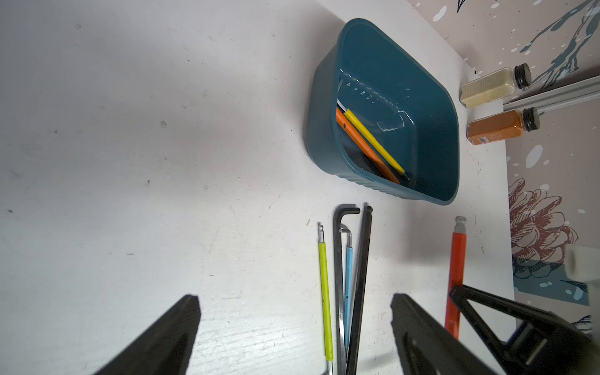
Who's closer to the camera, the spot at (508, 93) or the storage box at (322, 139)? The storage box at (322, 139)
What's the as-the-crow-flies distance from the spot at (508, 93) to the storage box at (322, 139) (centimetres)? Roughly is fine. 49cm
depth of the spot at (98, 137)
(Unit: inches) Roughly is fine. 6in
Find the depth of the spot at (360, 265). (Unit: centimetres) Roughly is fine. 27cm
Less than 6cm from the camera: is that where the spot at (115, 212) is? No
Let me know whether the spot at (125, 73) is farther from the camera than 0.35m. No
